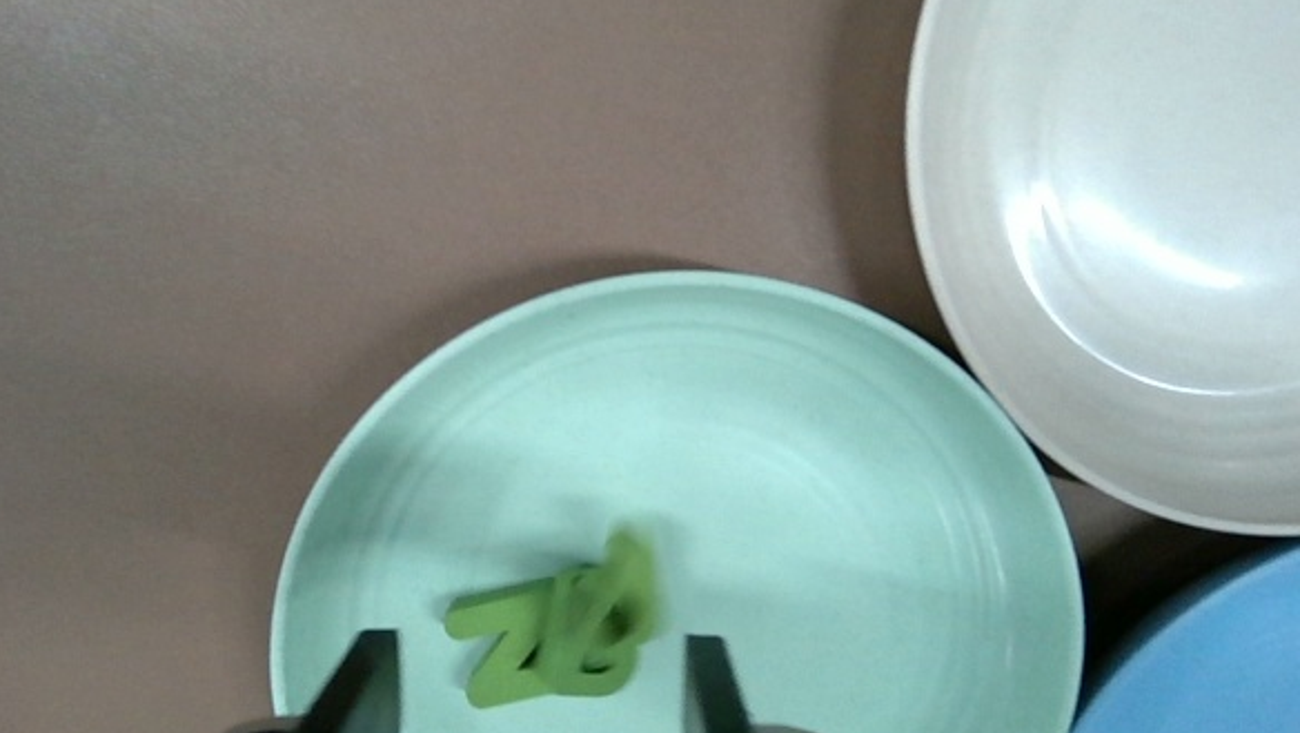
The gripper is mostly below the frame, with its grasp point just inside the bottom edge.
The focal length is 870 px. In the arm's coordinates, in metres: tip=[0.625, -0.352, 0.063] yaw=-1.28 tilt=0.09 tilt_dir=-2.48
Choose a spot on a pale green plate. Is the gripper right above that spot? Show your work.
Pale green plate: pixel (855, 502)
Going straight down, the gripper lands at: (547, 576)
Error right in the picture ≈ 0.080 m
Error up in the picture ≈ 0.018 m
Picture right, in the arm's axes = (cos(yaw), sin(yaw)) = (cos(-1.28), sin(-1.28)) = (0.287, -0.958)
Picture up, in the arm's axes = (-sin(yaw), cos(yaw)) = (0.958, 0.287)
Move = error right × picture right + error up × picture up = 0.080 × (0.287, -0.958) + 0.018 × (0.958, 0.287) = (0.040, -0.071) m
Target = tip + move = (0.625, -0.352) + (0.040, -0.071) = (0.665, -0.423) m
Length of the move = √(0.040² + (-0.071)²) = 0.081 m
Lined up (within 0.02 m)? 0.081 ≥ 0.02, so no
